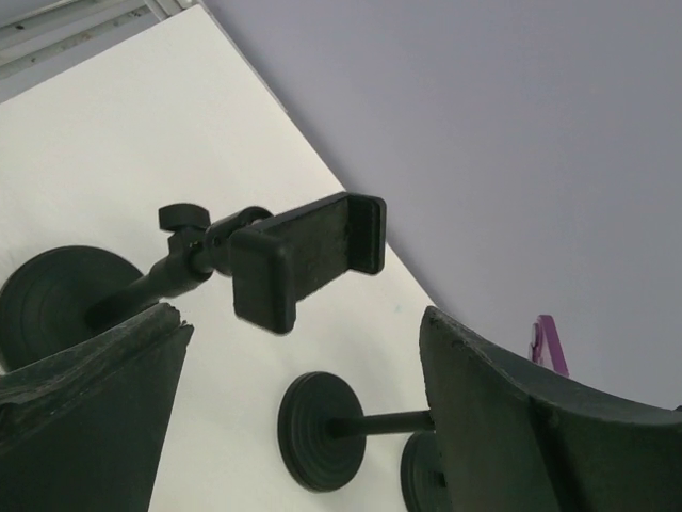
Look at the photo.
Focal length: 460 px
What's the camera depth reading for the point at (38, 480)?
Estimated at 7.0 cm.
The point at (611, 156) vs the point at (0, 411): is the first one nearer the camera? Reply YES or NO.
NO.
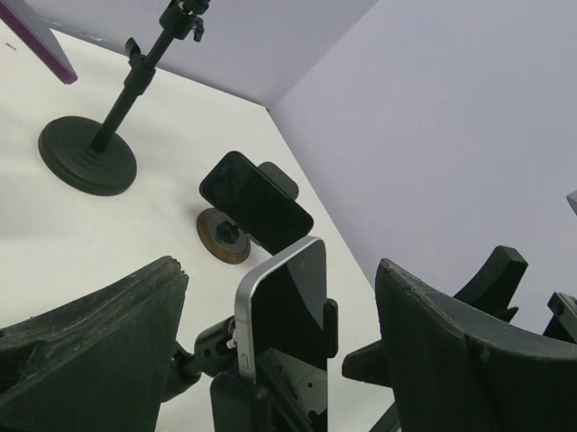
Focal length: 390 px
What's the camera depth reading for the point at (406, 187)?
Estimated at 82.1 cm.
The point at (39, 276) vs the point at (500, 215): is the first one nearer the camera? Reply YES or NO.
YES.
